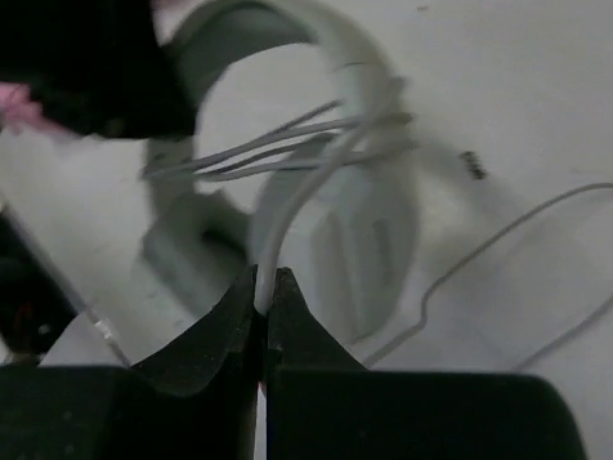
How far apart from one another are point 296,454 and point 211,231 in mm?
268

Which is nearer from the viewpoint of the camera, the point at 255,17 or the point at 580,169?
the point at 255,17

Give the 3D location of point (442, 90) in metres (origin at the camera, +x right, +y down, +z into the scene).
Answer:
(0.123, -0.126, 0.458)

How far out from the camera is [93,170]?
2.010 ft

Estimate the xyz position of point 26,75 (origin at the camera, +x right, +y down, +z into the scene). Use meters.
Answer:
(-0.133, -0.074, 0.232)

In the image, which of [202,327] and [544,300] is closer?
[202,327]

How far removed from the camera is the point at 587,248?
40.1 cm

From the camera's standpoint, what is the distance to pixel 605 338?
1.281 ft

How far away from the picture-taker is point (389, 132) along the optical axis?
0.226 m

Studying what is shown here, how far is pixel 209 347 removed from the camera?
0.085 m

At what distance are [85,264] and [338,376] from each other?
24.81 inches

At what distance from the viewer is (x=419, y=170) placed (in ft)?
1.506

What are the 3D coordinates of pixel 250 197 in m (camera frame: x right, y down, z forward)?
(-0.057, -0.033, 0.513)

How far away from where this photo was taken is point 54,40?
9.01 inches

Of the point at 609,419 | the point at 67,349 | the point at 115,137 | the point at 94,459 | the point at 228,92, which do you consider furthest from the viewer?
the point at 67,349

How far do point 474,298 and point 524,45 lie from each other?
0.726ft

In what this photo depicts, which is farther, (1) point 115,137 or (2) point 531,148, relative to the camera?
(2) point 531,148

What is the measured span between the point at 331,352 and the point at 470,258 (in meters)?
0.375

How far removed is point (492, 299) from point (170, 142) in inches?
11.25

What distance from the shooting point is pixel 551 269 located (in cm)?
40.9

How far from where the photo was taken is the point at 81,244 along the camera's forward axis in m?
0.607

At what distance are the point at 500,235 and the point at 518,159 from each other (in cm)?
6.6

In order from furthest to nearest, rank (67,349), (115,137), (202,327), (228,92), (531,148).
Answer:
(67,349) > (228,92) > (531,148) > (115,137) > (202,327)
